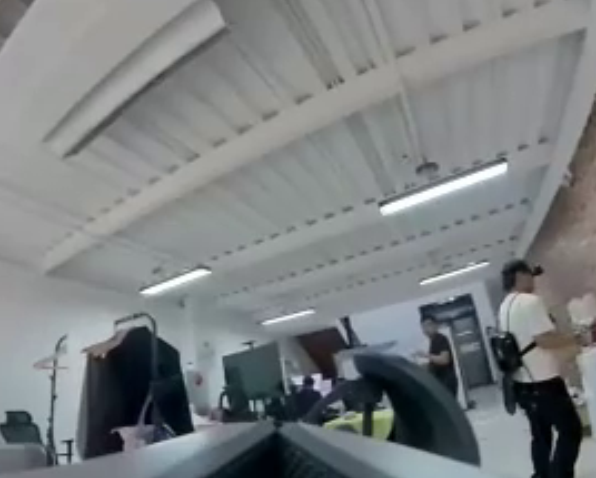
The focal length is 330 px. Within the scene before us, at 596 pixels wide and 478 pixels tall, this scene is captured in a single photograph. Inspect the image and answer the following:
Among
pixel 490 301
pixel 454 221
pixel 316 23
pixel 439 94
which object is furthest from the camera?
pixel 490 301

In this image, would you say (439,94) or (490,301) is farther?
(490,301)

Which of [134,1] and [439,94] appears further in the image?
[439,94]

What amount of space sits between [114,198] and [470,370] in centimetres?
575.5

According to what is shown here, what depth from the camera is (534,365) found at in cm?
170.9

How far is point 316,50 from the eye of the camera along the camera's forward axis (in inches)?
72.79

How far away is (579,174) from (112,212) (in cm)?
413.6

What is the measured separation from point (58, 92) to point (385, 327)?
5168mm

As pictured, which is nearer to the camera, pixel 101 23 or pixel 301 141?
pixel 101 23

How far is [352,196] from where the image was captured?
3.39 metres

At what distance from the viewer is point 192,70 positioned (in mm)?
1824

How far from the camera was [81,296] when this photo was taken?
12.429ft

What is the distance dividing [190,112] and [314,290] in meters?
3.46

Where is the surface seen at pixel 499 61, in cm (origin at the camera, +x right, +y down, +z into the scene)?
(138.4, -123.4, 199.9)

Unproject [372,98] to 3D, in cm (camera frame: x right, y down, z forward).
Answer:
(46.6, -87.8, 201.4)

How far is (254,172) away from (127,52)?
1525mm

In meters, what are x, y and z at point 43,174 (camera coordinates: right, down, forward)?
(-2.011, -0.536, 2.262)

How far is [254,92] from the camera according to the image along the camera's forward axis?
206.3cm

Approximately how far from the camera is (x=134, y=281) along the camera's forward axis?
425.4 cm

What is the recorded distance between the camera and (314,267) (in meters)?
4.82

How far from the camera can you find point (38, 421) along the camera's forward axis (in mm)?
2750

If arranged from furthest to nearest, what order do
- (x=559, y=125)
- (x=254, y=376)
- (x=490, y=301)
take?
(x=490, y=301) → (x=254, y=376) → (x=559, y=125)

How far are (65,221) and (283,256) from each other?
258.5 centimetres
